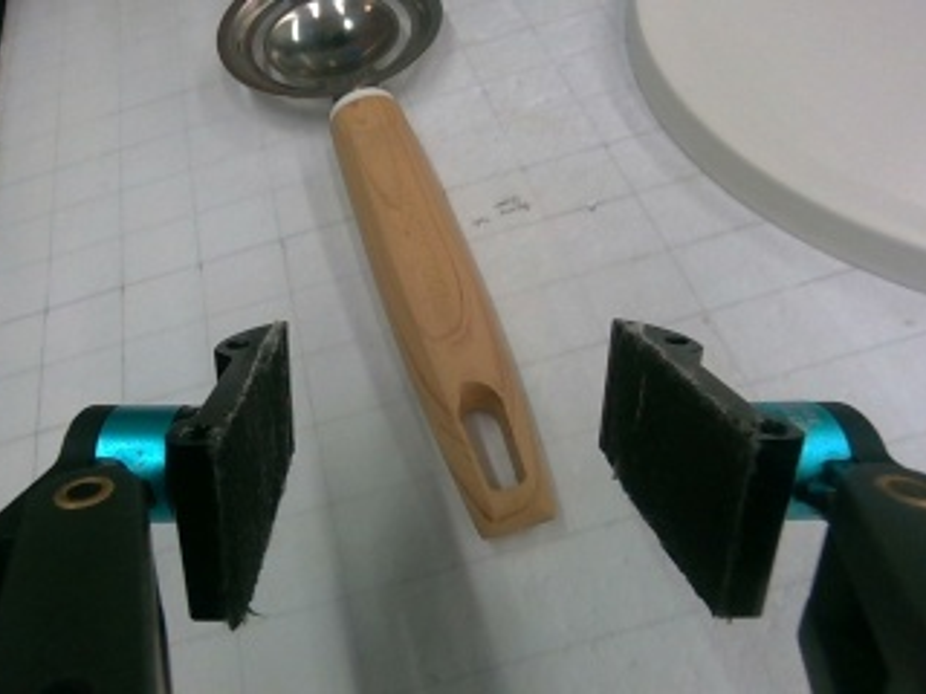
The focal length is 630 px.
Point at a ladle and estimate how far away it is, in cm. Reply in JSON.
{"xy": [322, 47], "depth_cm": 21.3}
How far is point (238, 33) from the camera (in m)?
0.215
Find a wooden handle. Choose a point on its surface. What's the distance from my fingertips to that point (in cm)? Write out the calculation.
Where the fingertips would meet: at (434, 382), depth ≈ 11.2 cm
Wooden handle: at (432, 296), depth ≈ 14.0 cm
Forward = object depth - fingertip depth = 14.0 - 11.2 = 2.8 cm
Right of the fingertips ≈ 0.2 cm
Down from the fingertips ≈ -1.7 cm
Straight-line distance = √(forward² + right² + down²) = √(2.8² + 0.2² + (-1.7)²) = 3.3 cm
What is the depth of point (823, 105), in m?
0.156
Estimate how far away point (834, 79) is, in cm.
16.0
